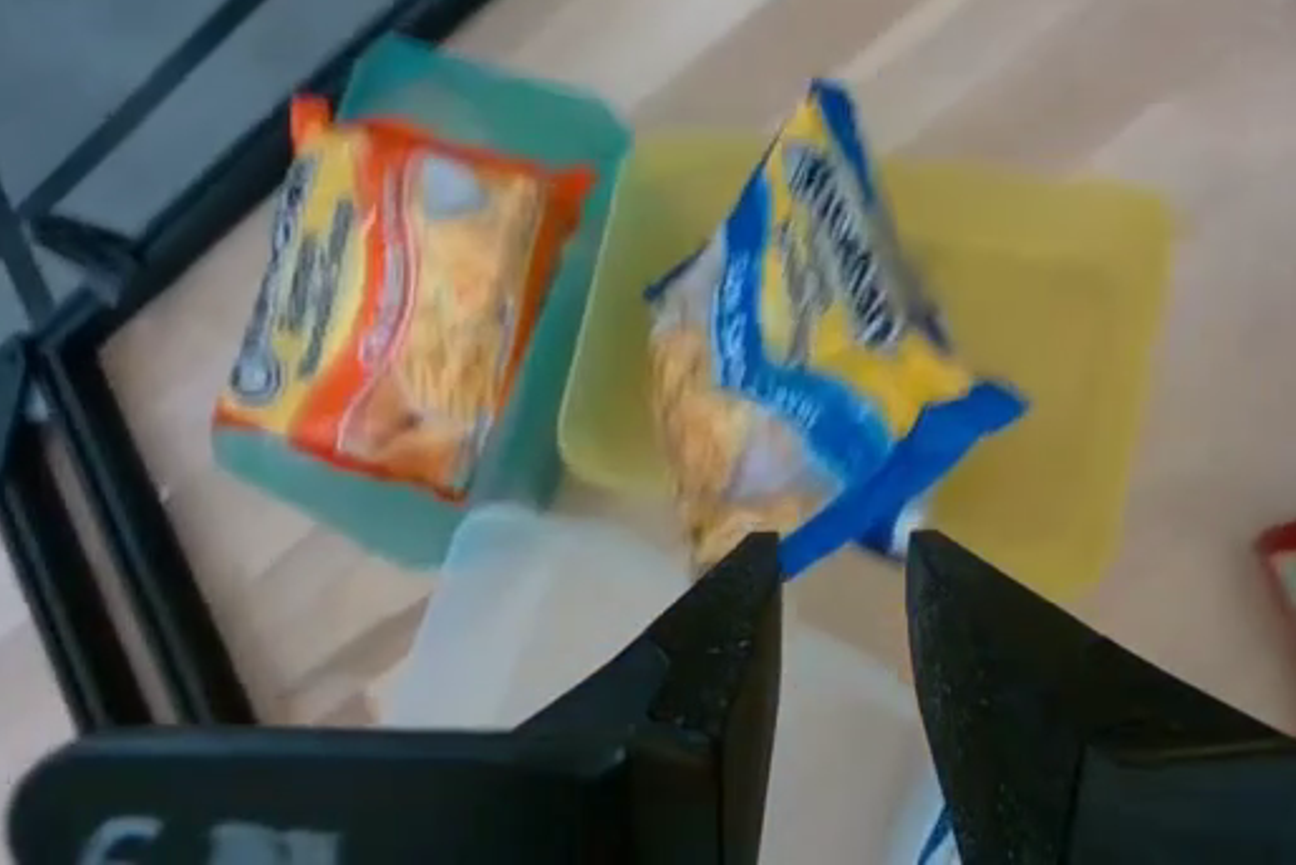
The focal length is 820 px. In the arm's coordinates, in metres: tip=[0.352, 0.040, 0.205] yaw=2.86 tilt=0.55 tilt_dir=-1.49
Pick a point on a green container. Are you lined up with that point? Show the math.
Green container: pixel (495, 97)
Spot straight below the gripper: (907, 555)
Gap right in the image ≈ -0.148 m
Gap up in the image ≈ 0.174 m
Image right, in the arm's axes = (cos(yaw), sin(yaw)) = (cos(2.86), sin(2.86)) = (-0.961, 0.278)
Image up, in the arm's axes = (-sin(yaw), cos(yaw)) = (-0.278, -0.961)
Move = gap right * image right + gap up * image up = -0.148 * (-0.961, 0.278) + 0.174 * (-0.278, -0.961) = (0.094, -0.208) m
New position = tip + move = (0.352, 0.040) + (0.094, -0.208) = (0.446, -0.168) m
Length of the move = sqrt(0.094^2 + (-0.208)^2) = 0.228 m
Lined up (within 0.02 m)? 0.228 >= 0.02, so no
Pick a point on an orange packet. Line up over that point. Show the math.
Orange packet: pixel (394, 276)
Spot straight below the gripper: (907, 555)
Gap right in the image ≈ -0.178 m
Gap up in the image ≈ 0.101 m
Image right, in the arm's axes = (cos(yaw), sin(yaw)) = (cos(2.86), sin(2.86)) = (-0.961, 0.278)
Image up, in the arm's axes = (-sin(yaw), cos(yaw)) = (-0.278, -0.961)
Move = gap right * image right + gap up * image up = -0.178 * (-0.961, 0.278) + 0.101 * (-0.278, -0.961) = (0.143, -0.147) m
New position = tip + move = (0.352, 0.040) + (0.143, -0.147) = (0.495, -0.107) m
Length of the move = sqrt(0.143^2 + (-0.147)^2) = 0.205 m
Already lined up (within 0.02 m)? 0.205 >= 0.02, so no
